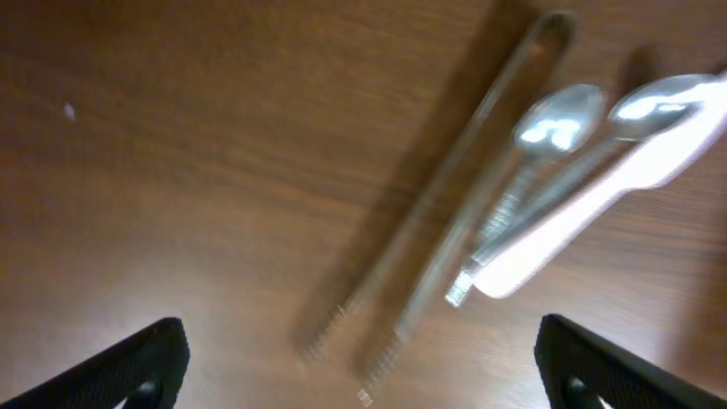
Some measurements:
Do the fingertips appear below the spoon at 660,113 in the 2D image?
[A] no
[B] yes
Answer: [B] yes
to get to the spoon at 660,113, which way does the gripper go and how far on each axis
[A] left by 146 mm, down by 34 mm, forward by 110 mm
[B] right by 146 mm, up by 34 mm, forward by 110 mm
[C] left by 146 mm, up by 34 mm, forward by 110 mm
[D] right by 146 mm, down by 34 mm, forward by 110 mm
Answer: [B] right by 146 mm, up by 34 mm, forward by 110 mm
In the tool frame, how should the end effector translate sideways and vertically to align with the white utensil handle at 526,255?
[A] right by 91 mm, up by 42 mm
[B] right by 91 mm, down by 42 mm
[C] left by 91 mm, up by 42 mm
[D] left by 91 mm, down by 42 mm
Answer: [B] right by 91 mm, down by 42 mm
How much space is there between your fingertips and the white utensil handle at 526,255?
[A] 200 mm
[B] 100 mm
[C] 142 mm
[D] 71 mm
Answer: [C] 142 mm
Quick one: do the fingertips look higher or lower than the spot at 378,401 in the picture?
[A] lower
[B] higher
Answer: [B] higher
